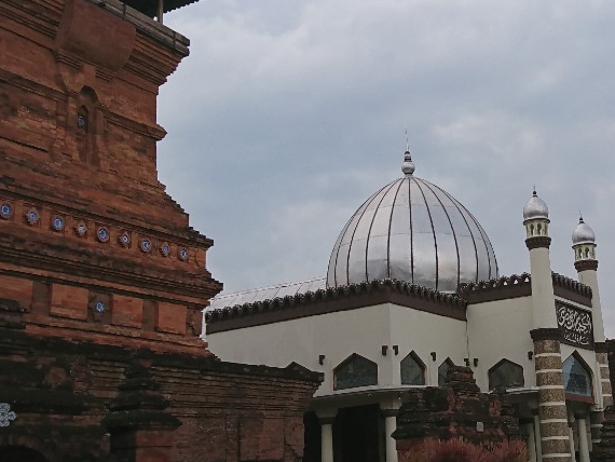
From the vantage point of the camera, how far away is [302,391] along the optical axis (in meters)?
22.0

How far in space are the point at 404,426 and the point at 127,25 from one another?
36.0 ft

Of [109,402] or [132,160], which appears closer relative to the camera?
[109,402]

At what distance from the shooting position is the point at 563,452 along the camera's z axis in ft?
107

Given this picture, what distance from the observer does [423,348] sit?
32.5 m

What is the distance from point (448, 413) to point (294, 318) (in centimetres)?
1364

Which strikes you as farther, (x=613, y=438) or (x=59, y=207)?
(x=613, y=438)

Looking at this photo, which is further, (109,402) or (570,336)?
(570,336)

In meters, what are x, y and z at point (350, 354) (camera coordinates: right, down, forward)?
(1.43, 4.16, 31.74)

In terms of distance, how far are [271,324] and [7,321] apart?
18140 millimetres

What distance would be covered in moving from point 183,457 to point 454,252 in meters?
20.6

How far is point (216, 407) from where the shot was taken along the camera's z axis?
19506mm

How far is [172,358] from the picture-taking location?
18.4 meters

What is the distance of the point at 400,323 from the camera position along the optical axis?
31.5 meters

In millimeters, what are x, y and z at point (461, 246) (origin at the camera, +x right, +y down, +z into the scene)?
(6069, 617, 37328)

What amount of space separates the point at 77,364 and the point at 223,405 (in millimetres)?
5334

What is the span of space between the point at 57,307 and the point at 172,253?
3.53 meters

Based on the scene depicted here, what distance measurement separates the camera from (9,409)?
455 inches

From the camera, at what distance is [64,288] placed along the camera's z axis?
18.4 m

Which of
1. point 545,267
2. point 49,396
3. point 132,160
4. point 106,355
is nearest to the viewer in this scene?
point 49,396

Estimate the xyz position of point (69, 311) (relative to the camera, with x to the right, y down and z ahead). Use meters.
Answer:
(-4.69, 1.58, 18.40)

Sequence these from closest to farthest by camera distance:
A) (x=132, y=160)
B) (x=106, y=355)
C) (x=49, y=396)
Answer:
(x=49, y=396) < (x=106, y=355) < (x=132, y=160)

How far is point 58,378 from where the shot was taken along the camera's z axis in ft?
41.9
